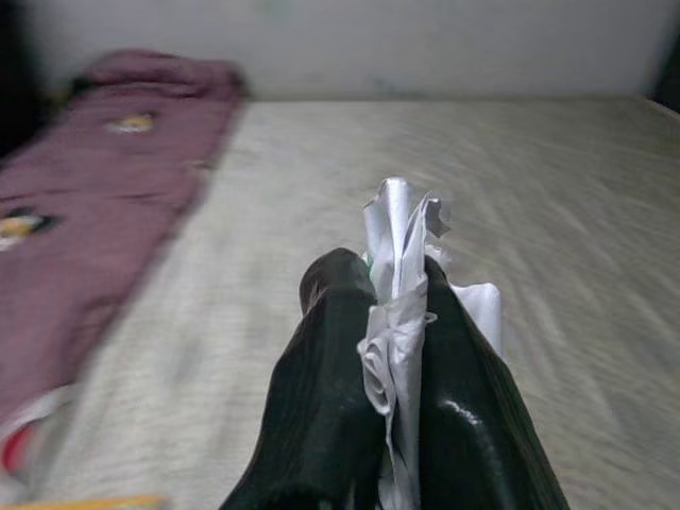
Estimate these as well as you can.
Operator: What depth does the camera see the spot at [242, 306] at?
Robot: 59.8 cm
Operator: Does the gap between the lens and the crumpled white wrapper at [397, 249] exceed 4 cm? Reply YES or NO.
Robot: YES
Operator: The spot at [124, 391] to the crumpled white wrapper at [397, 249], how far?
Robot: 50.7 cm
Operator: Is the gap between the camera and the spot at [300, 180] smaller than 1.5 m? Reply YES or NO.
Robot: YES
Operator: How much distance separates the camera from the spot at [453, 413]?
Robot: 5.6 cm
